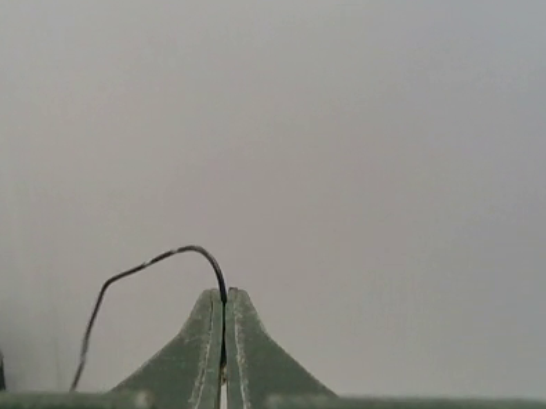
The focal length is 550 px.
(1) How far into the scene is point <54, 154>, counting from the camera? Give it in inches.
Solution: It's roughly 29.2 in from the lens.
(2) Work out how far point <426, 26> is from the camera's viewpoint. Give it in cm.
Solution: 65.2 cm.
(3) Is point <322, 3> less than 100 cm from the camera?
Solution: Yep.
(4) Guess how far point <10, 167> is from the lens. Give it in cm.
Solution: Depth: 75.3 cm.
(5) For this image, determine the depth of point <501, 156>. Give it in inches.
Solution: About 27.1 in from the camera.
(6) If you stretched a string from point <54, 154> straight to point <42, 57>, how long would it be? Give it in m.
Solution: The distance is about 0.130 m.
